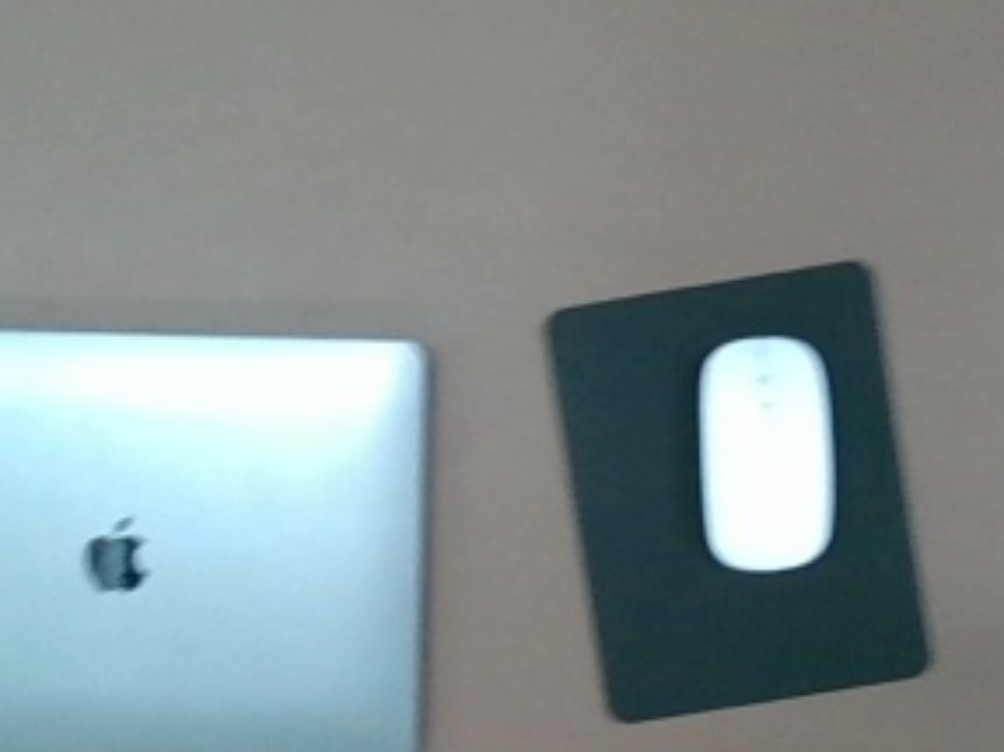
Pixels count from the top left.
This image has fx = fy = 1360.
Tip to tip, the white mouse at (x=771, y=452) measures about 114 mm.
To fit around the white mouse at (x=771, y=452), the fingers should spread 65 mm.
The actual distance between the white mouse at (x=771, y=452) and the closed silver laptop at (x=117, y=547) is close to 325 mm.
